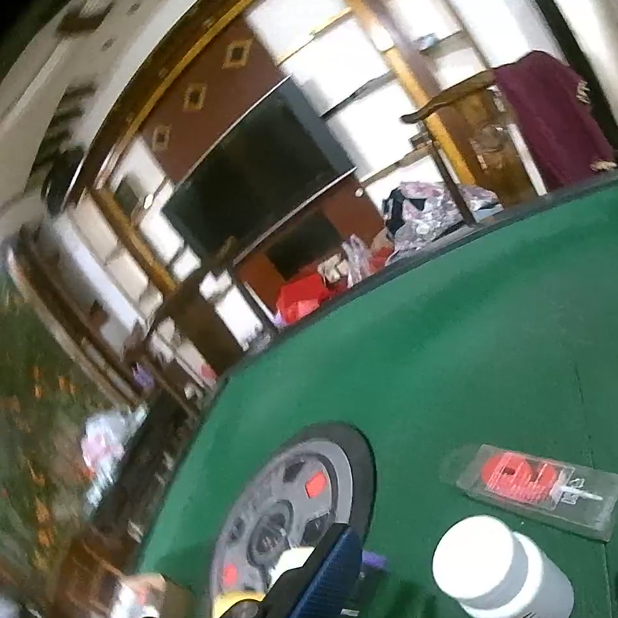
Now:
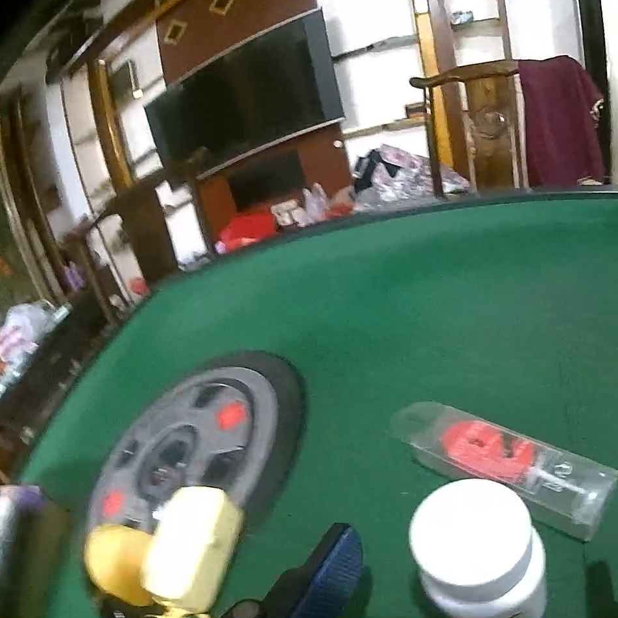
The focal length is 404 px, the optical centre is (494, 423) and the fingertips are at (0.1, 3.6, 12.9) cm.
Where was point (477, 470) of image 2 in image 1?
[507, 497]
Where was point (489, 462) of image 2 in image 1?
[517, 488]
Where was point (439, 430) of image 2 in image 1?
[477, 467]
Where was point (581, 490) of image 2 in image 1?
[596, 497]
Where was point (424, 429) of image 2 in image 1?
[465, 468]
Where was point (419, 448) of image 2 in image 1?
[463, 486]
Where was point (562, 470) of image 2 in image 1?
[576, 483]
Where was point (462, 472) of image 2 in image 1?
[497, 501]
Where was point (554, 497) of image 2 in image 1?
[570, 510]
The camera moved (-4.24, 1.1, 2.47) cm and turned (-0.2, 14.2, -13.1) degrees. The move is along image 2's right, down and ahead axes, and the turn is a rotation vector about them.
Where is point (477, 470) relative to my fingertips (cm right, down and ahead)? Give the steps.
In image 1: (507, 497)
Lens distortion: small
Without the rotation = (507, 497) rotated by (0.2, -14.2, 13.1) degrees = (389, 487)
Parallax in x = 389 - 477 = -88 px
Pixels from centre = 389 - 494 = -105 px
Depth = (focal length × move right - pixels from centre × move ahead) / parallax = (404 × (-4.24) - (-105) × 2.47) / (-88) = (-1712.96 - (-259.35)) / (-88) = -1453.61 / (-88) = 16.5 cm
Right of the camera = (x - centre x) × depth / focal length = (477 - 494) × 16.5 / 404 = -0.7 cm
Down from the camera = (y - centre y) × depth / focal length = (470 - 423) × 16.5 / 404 = 1.9 cm
From the fingertips = (right, down, depth) - fingertips = (-0.7, 1.9, 16.5) - (0.1, 3.6, 12.9) = (-0.8, -1.7, 3.6) cm
Between the fingers? no
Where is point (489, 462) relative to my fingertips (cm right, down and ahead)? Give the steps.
In image 1: (517, 488)
Lens distortion: small
Without the rotation = (517, 488) rotated by (0.2, -14.2, 13.1) degrees = (401, 480)
Parallax in x = 401 - 489 = -88 px
Pixels from centre = 401 - 494 = -93 px
Depth = (focal length × move right - pixels from centre × move ahead) / parallax = (404 × (-4.24) - (-93) × 2.47) / (-88) = (-1712.96 - (-229.71)) / (-88) = -1483.25 / (-88) = 16.9 cm
Right of the camera = (x - centre x) × depth / focal length = (489 - 494) × 16.9 / 404 = -0.2 cm
Down from the camera = (y - centre y) × depth / focal length = (462 - 423) × 16.9 / 404 = 1.6 cm
From the fingertips = (right, down, depth) - fingertips = (-0.2, 1.6, 16.9) - (0.1, 3.6, 12.9) = (-0.3, -2.0, 4.0) cm
Between the fingers? no
